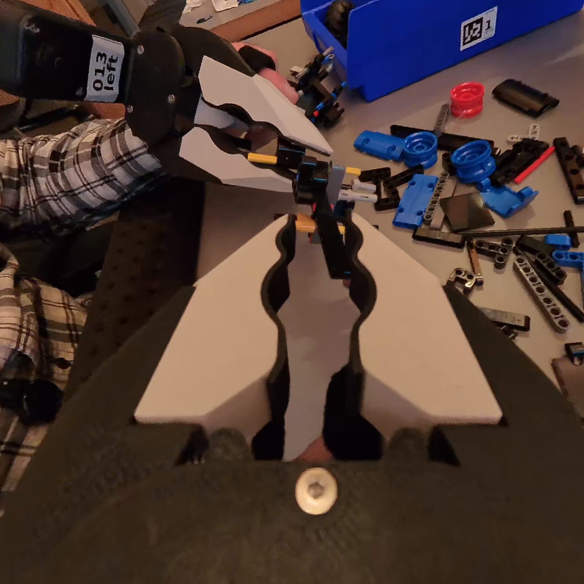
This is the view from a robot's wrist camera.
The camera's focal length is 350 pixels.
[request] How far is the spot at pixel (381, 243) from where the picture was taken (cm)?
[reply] 10.8 cm
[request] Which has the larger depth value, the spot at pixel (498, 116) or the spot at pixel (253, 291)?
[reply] the spot at pixel (498, 116)
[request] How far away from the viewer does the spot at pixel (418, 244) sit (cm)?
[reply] 26.5 cm
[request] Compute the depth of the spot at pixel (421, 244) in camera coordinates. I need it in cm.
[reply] 26.5 cm
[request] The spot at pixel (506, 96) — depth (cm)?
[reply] 29.8 cm
